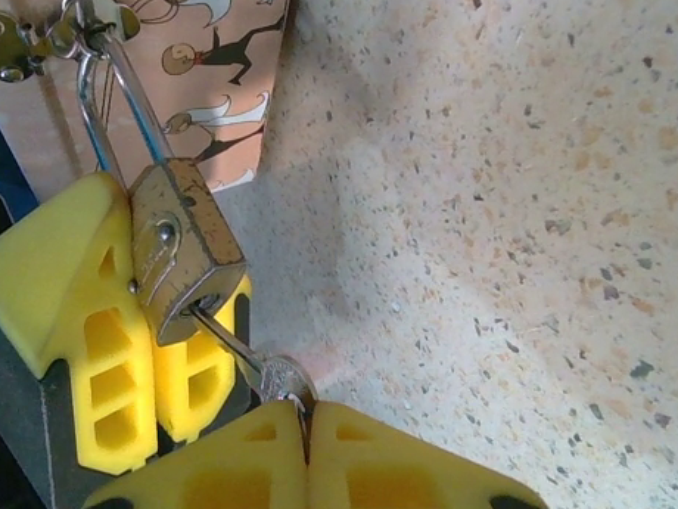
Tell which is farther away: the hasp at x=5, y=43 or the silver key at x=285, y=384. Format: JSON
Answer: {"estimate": "hasp"}
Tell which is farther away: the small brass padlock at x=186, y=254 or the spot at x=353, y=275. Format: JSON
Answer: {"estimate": "spot at x=353, y=275"}
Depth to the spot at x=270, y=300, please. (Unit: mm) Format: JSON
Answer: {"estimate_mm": 323}
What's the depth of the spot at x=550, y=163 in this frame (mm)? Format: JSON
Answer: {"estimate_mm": 105}
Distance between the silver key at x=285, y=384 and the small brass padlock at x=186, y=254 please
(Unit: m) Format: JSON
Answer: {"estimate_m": 0.033}
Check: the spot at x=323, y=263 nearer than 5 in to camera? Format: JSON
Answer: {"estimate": false}
